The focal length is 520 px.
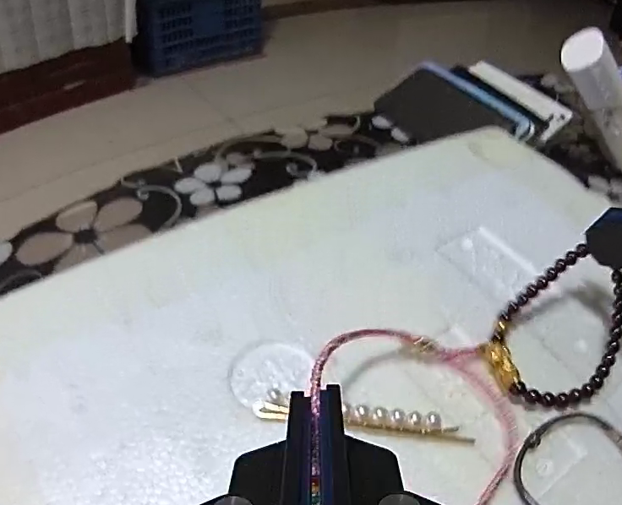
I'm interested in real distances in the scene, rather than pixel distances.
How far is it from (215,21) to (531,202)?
1637 mm

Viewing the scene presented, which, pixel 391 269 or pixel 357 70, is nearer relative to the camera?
pixel 391 269

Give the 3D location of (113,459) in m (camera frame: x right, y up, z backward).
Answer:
(-0.061, -0.063, -0.142)

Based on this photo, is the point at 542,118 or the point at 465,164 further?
the point at 542,118

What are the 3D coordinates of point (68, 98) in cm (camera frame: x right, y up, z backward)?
(-74.6, 48.3, -144.0)

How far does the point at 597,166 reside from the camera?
477 millimetres

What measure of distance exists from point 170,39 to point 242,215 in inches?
61.84

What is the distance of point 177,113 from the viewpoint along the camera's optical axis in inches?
57.21

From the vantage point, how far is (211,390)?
163mm

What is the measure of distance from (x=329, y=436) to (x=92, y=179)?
1242mm

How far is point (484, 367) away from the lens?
0.173 meters

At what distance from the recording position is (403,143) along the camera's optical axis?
47.9cm

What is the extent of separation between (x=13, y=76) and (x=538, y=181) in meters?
1.505

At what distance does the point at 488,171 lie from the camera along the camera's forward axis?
0.271 metres

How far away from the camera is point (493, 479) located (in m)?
0.141

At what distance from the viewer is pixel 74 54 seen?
1367mm

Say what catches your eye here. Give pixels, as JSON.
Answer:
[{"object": "pink cord bracelet", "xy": [406, 349]}]

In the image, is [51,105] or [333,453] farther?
[51,105]
